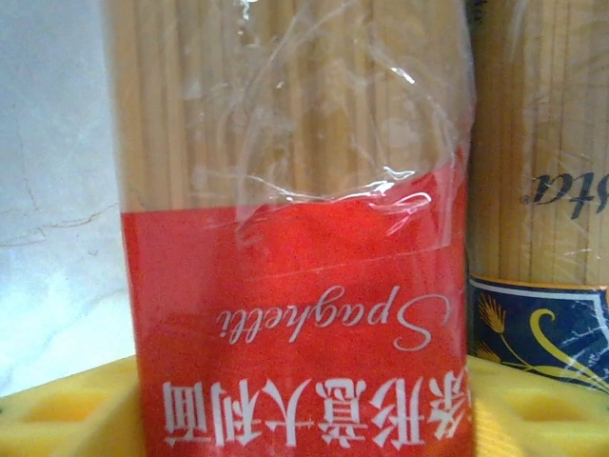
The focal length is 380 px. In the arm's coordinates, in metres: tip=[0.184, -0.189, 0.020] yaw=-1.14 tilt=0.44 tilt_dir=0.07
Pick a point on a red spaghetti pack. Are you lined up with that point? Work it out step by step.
Red spaghetti pack: at (295, 314)
Spot straight below the gripper: (302, 371)
Gap right in the image: about -0.007 m
Gap up in the image: about 0.024 m
Image right, in the arm's axes = (cos(yaw), sin(yaw)) = (cos(-1.14), sin(-1.14)) = (0.418, -0.909)
Image up, in the arm's axes = (-sin(yaw), cos(yaw)) = (0.909, 0.418)
Move = gap right * image right + gap up * image up = -0.007 * (0.418, -0.909) + 0.024 * (0.909, 0.418) = (0.019, 0.016) m
New position = tip + move = (0.184, -0.189) + (0.019, 0.016) = (0.203, -0.173) m
Distance to move = sqrt(0.019^2 + 0.016^2) = 0.025 m
Lined up (within 0.02 m)? 0.025 >= 0.02, so no
